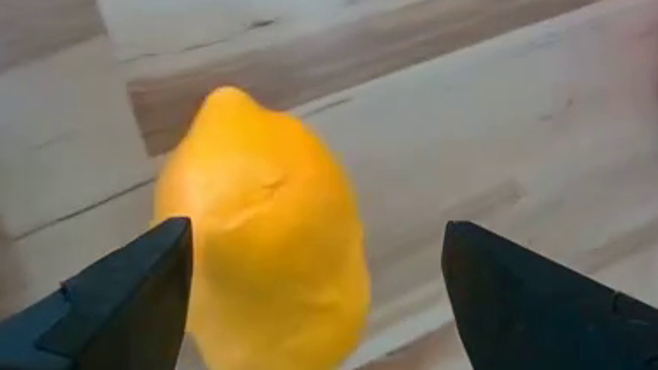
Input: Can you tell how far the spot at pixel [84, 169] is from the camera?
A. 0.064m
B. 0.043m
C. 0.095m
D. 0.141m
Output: D.
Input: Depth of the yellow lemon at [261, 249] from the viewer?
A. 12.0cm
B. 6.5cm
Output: A.
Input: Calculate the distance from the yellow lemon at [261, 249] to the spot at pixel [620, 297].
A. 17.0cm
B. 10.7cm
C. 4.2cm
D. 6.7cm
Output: D.
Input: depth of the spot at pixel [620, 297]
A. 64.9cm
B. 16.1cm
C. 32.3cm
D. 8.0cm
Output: D.
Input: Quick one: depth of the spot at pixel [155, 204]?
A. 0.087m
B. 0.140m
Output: B.
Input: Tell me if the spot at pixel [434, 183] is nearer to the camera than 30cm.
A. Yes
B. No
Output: A.
